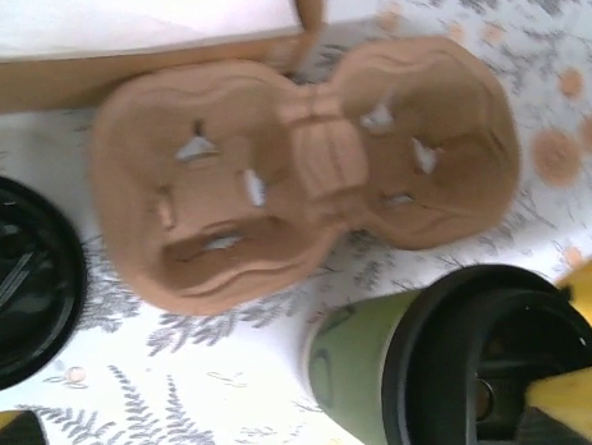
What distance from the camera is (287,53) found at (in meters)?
0.240

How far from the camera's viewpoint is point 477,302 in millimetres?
160

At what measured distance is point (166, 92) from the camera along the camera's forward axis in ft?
0.716

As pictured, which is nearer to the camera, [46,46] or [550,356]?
[550,356]

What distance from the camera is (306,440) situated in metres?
0.257

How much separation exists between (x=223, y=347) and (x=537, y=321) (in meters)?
0.148

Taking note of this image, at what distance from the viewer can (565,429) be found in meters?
0.080

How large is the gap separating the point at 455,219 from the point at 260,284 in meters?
0.108

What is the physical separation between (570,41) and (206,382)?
1.083 ft

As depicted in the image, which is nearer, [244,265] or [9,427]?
[9,427]

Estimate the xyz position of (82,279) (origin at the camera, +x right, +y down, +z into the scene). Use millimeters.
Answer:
(-89, 24, 203)

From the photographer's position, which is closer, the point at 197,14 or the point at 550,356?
the point at 550,356

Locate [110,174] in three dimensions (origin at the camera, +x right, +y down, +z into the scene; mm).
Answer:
(-78, -20, 206)

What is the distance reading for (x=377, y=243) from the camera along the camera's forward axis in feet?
0.943

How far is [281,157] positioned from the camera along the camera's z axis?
24.5 cm

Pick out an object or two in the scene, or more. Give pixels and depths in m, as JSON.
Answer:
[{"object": "carrier", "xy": [306, 173], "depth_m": 0.233}]

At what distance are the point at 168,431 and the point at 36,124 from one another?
164mm

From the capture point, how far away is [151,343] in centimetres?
24.0
